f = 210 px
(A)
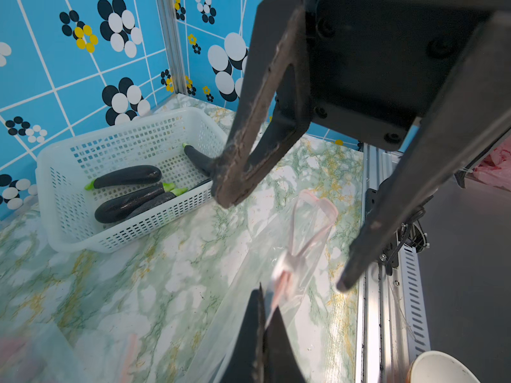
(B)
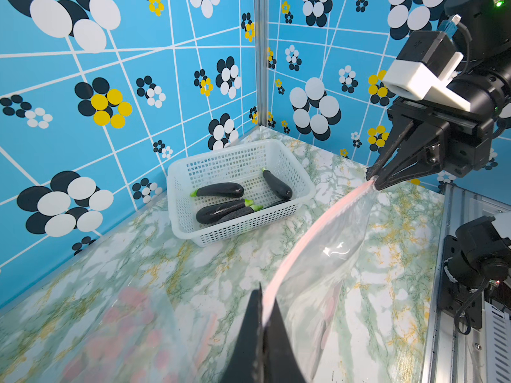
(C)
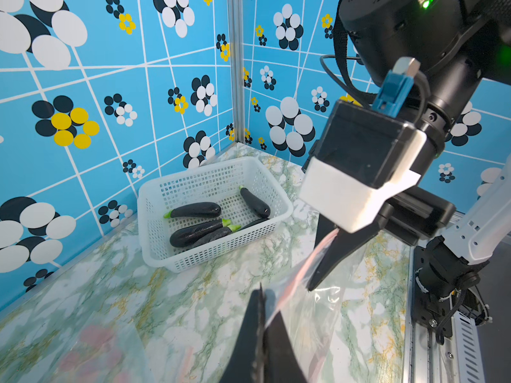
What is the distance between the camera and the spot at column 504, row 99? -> About 51.6 cm.
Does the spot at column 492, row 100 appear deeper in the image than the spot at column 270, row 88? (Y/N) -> N.
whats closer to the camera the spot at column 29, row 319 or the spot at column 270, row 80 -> The spot at column 29, row 319.
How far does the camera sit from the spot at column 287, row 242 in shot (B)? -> About 56.2 cm.
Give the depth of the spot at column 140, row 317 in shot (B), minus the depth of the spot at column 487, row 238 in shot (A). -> -8.5 cm.
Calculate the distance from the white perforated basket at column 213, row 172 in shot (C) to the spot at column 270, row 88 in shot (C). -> About 41.1 cm.
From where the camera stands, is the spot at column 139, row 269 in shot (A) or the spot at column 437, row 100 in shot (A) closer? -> The spot at column 437, row 100 in shot (A).
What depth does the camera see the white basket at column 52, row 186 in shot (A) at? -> About 39.4 cm.
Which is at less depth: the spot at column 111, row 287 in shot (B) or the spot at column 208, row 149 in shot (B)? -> The spot at column 111, row 287 in shot (B).
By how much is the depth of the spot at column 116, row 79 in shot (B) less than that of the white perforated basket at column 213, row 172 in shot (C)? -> 17.7 cm.
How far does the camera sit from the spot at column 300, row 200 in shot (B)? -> About 51.7 cm.
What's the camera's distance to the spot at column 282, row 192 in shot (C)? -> About 58.3 cm.
